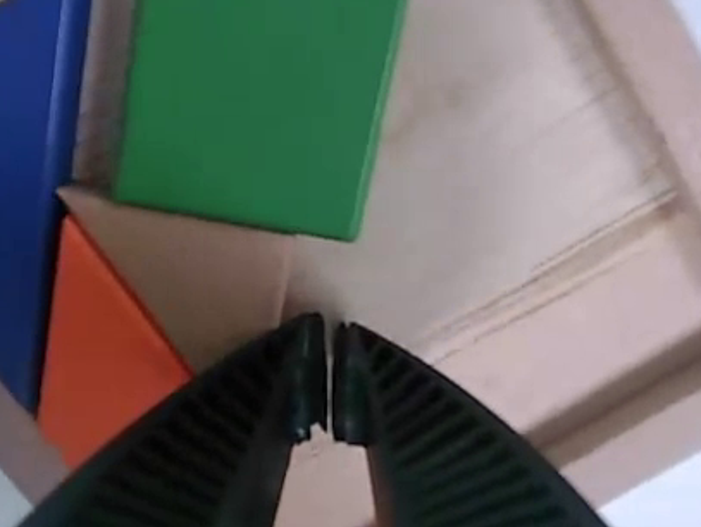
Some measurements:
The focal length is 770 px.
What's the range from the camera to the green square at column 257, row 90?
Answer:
The camera is 10.6 cm from the green square at column 257, row 90.
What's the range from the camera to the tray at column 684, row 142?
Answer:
The camera is 11.2 cm from the tray at column 684, row 142.
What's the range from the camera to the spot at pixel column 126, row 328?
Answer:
The camera is 11.5 cm from the spot at pixel column 126, row 328.
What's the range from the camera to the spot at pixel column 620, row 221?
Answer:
The camera is 11.8 cm from the spot at pixel column 620, row 221.
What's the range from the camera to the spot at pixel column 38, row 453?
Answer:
The camera is 12.4 cm from the spot at pixel column 38, row 453.
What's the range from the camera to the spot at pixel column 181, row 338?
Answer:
The camera is 11.6 cm from the spot at pixel column 181, row 338.
